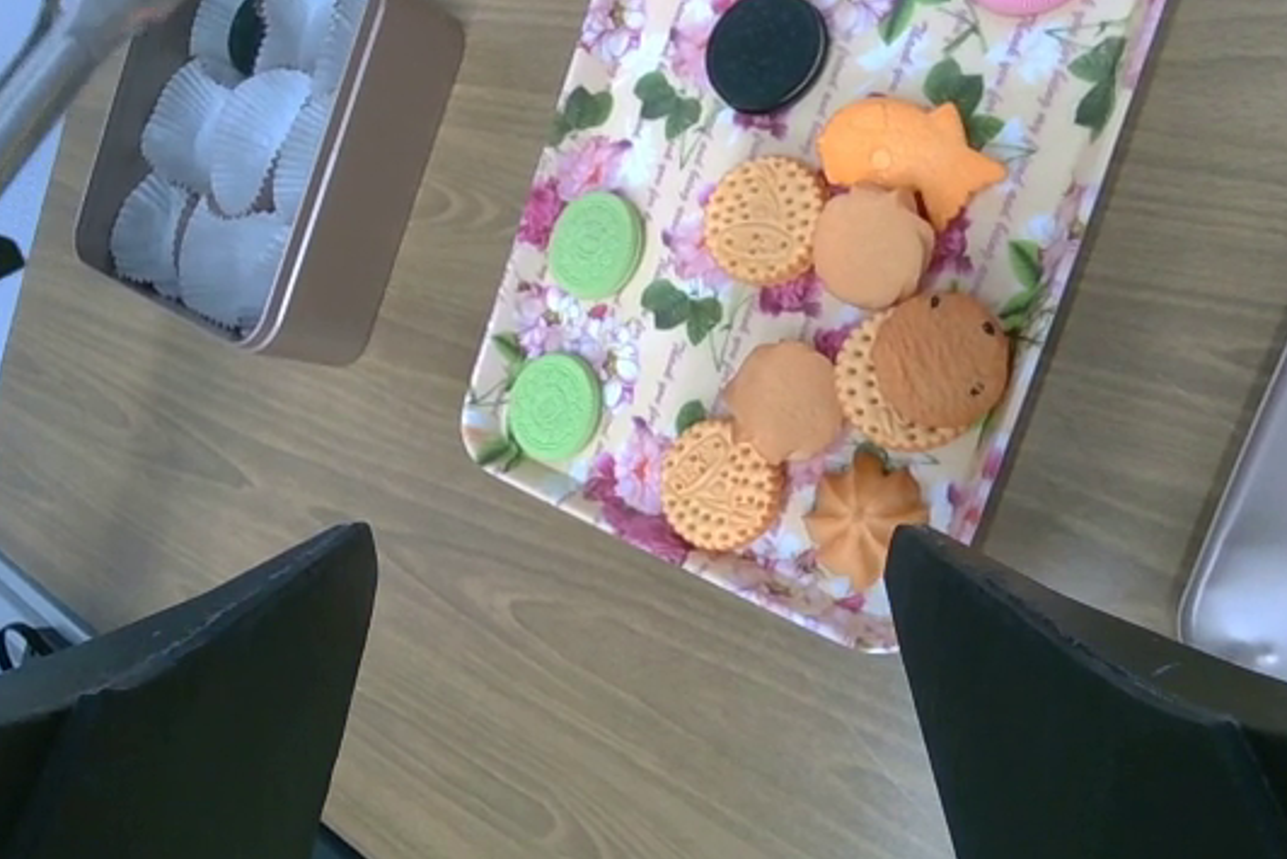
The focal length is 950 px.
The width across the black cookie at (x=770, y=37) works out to 4.6 cm.
